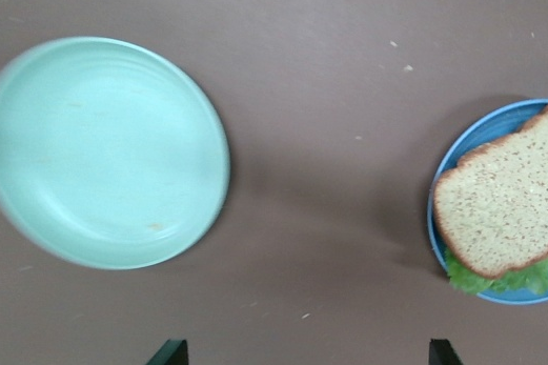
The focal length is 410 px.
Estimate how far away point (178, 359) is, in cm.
14.0
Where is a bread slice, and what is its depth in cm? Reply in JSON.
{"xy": [520, 197], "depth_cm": 33.8}
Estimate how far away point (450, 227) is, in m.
0.348
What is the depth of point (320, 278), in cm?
40.3
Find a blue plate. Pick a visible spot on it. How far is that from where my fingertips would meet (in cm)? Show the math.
Where the fingertips would meet: at (310, 347), depth ~ 16.4 cm
Blue plate: at (114, 153), depth ~ 36.0 cm
Forward = object depth - fingertip depth = 36.0 - 16.4 = 19.6 cm
Right of the fingertips ~ -18.7 cm
Down from the fingertips ~ -9.8 cm
Distance = sqrt(forward**2 + right**2 + down**2) = sqrt(19.6**2 + (-18.7)**2 + (-9.8)**2) = 28.8 cm
